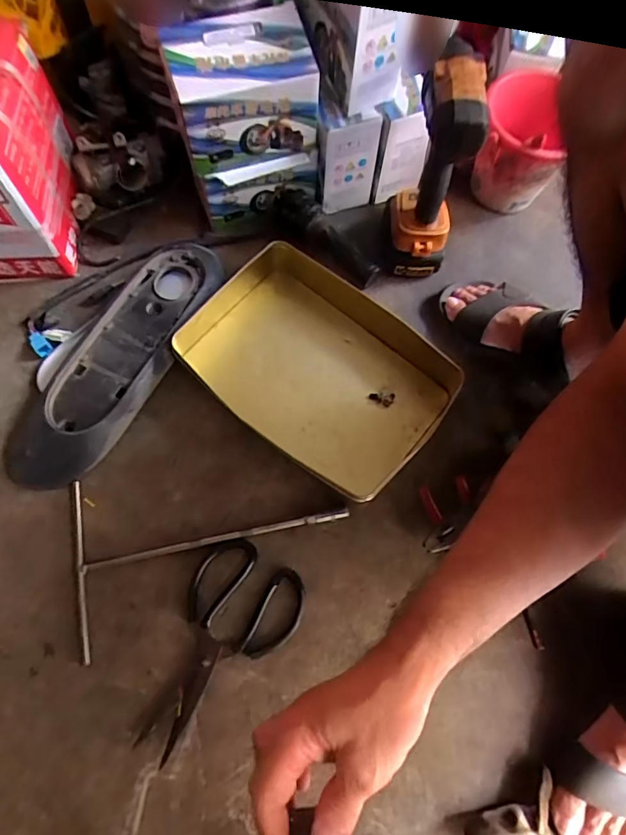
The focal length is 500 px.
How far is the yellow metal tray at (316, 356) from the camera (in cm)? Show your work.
Opposite edges: (216, 292), (423, 446)
True size across the view ≈ 31.6 cm
Size in pixels = √((423 − 216)² + (446 − 292)²) = 258 px
Distance from the camera = focal length × true size ÷ size in pixels = 500 × 31.6 ÷ 258 = 61.2 cm
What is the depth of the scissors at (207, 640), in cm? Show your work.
Opposite edges: (299, 574), (134, 743)
True size across the view ≈ 24.4 cm
Size in pixels = √((299 − 134)² + (743 − 574)²) = 236 px
Distance from the camera = focal length × true size ÷ size in pixels = 500 × 24.4 ÷ 236 = 51.7 cm
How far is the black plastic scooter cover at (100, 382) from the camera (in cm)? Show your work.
Opposite edges: (209, 249), (21, 486)
True size across the view ≈ 37.0 cm
Size in pixels = √((209 − 21)² + (486 − 249)²) = 303 px
Distance from the camera = focal length × true size ÷ size in pixels = 500 × 37.0 ÷ 303 = 61.1 cm
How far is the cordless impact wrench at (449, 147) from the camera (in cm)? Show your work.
Opposite edges: (469, 42), (400, 278)
True size across the view ≈ 29.3 cm
Size in pixels = √((469 − 400)² + (278 − 42)²) = 246 px
Distance from the camera = focal length × true size ÷ size in pixels = 500 × 29.3 ÷ 246 = 59.6 cm
